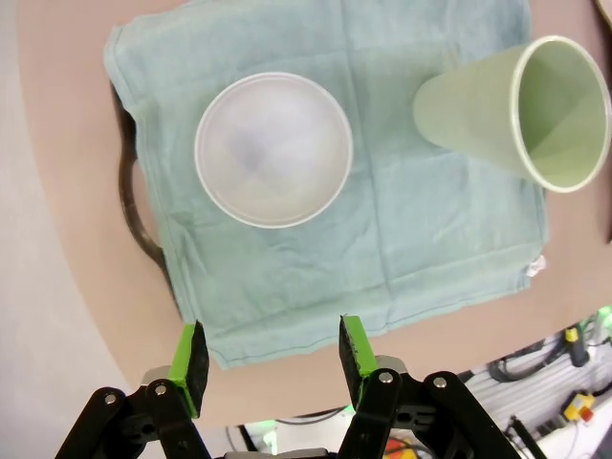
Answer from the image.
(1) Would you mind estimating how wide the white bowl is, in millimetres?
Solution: 119 millimetres.
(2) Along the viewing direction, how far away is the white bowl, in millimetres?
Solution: 289 millimetres.
